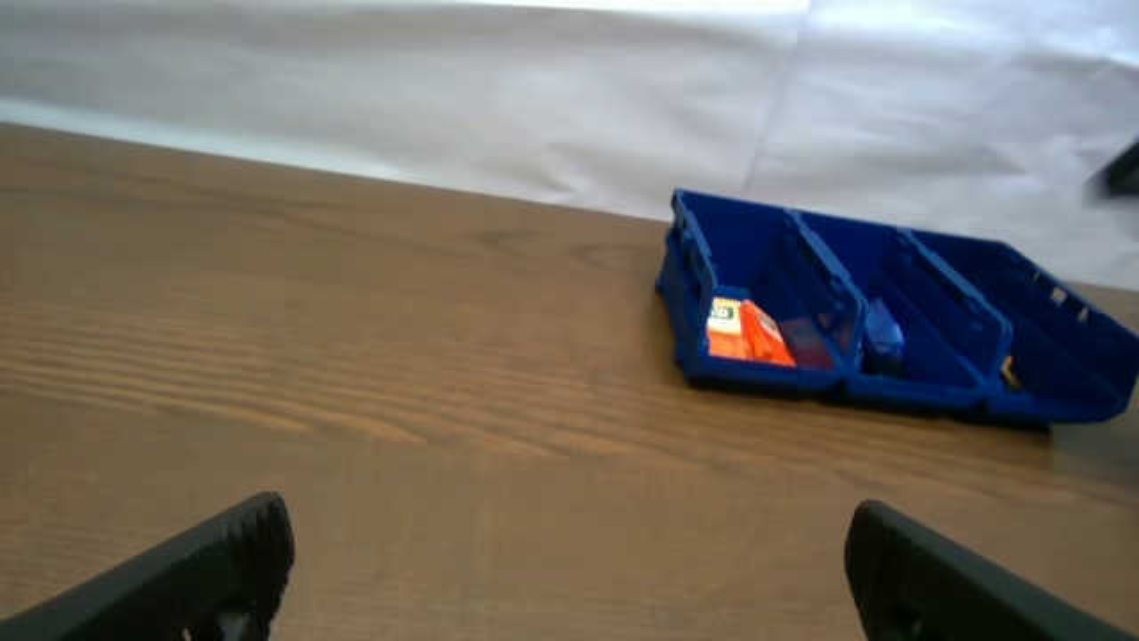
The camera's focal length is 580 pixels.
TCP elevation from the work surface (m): 0.158
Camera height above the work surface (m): 0.241
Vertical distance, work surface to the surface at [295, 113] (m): 0.053
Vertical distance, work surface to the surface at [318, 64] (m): 0.101
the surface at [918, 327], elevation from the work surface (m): 0.038
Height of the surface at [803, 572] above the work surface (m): 0.000
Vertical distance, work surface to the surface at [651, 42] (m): 0.169
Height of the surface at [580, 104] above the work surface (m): 0.105
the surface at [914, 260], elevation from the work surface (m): 0.073
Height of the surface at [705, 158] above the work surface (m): 0.075
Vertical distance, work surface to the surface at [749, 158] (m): 0.082
